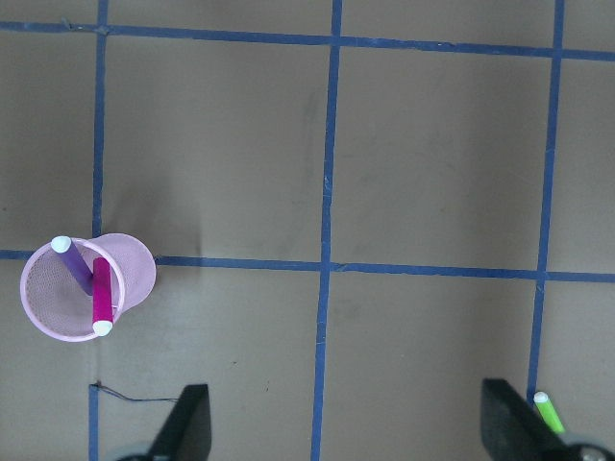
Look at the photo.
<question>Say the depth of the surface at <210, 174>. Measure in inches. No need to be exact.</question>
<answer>19 in.</answer>
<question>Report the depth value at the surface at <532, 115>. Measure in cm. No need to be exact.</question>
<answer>47 cm.</answer>
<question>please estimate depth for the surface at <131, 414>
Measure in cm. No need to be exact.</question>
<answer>50 cm.</answer>
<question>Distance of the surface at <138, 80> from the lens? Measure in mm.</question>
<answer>464 mm.</answer>
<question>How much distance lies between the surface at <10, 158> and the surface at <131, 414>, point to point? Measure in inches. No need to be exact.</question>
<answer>12 in.</answer>
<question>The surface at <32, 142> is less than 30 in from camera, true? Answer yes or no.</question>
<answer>Yes.</answer>
